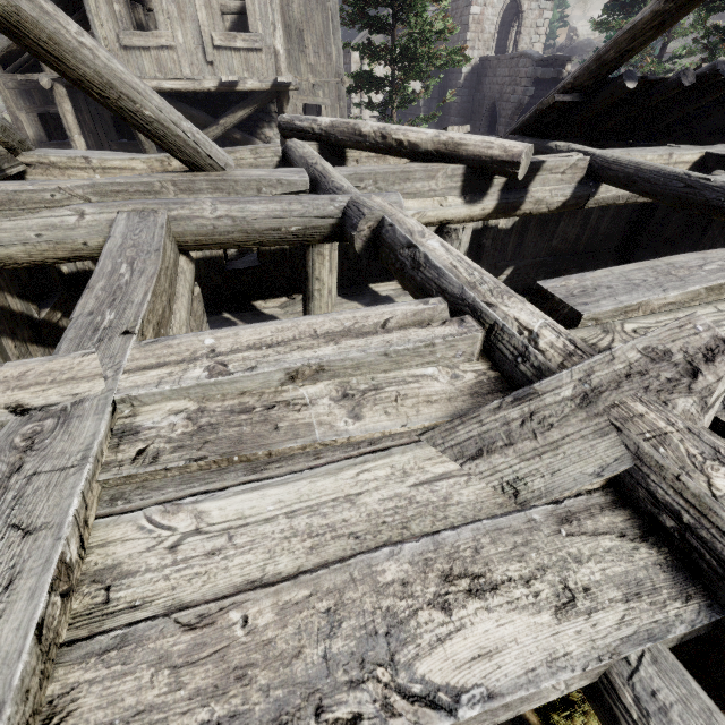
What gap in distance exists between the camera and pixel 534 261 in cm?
1007

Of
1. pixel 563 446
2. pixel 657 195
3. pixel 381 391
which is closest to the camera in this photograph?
pixel 563 446

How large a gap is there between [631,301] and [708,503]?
1236 mm

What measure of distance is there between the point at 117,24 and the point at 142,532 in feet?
45.1

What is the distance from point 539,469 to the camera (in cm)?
126

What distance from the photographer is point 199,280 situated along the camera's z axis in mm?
7715

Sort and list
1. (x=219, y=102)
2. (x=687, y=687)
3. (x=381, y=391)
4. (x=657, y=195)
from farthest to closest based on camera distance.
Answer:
1. (x=219, y=102)
2. (x=657, y=195)
3. (x=381, y=391)
4. (x=687, y=687)

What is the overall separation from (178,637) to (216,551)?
22 centimetres

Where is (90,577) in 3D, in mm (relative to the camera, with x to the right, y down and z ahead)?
(-789, 622, 1050)

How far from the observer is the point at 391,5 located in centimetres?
1363

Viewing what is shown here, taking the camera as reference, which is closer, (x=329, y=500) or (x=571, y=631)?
(x=571, y=631)

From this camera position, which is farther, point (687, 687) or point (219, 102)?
point (219, 102)

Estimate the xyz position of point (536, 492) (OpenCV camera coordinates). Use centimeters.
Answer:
(59, 44, 122)

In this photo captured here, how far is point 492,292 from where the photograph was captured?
1948 mm

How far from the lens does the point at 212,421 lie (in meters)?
1.43

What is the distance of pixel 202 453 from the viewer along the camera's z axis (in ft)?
4.33

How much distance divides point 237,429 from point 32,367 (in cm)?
98

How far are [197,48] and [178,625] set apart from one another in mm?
13742

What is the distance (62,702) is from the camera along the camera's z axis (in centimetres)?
82

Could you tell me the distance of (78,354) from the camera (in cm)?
164

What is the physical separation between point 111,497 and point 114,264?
1708 millimetres

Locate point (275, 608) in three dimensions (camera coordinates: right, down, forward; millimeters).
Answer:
(-232, 661, 972)

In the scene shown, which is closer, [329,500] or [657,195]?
[329,500]
